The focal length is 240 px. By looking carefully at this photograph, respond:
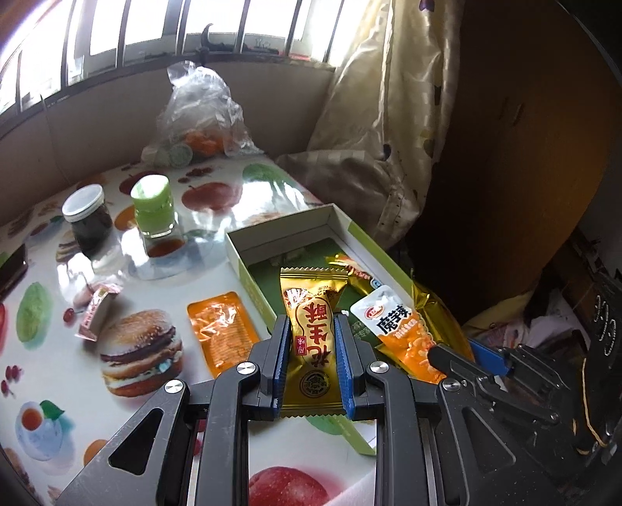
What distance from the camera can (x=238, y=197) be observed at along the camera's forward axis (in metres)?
0.34

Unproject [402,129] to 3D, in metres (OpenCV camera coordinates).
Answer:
(0.235, -0.332, 0.502)

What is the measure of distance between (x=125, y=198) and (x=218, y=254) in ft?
0.73

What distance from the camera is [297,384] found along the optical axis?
0.321ft

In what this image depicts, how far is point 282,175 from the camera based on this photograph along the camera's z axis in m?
0.41

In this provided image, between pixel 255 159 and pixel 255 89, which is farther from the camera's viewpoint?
pixel 255 89

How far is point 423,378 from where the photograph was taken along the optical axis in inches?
6.46

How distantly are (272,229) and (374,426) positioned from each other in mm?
229

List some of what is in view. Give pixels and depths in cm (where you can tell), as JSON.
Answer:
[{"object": "green-lidded jar", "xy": [154, 206], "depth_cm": 23.0}, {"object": "curtain", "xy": [389, 117], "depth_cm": 48.4}, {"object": "clear plastic bag", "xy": [202, 113]}, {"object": "dark jar", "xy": [88, 218]}, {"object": "orange packet", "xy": [222, 331], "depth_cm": 19.7}, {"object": "gold candy packet", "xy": [311, 311], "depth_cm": 11.5}]

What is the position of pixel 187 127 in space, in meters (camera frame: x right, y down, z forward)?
(-0.215, -0.236, 0.335)

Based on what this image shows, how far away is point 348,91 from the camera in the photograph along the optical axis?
0.55 metres

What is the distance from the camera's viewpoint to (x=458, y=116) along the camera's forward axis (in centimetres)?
54.3

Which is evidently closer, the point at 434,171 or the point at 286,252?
the point at 286,252

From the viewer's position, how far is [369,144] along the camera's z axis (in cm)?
59.6

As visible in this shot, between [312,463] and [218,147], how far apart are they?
0.50 metres

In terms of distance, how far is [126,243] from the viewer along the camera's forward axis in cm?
24.2

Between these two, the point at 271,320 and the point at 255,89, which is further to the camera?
the point at 255,89

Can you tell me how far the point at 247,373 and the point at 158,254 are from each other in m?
0.23
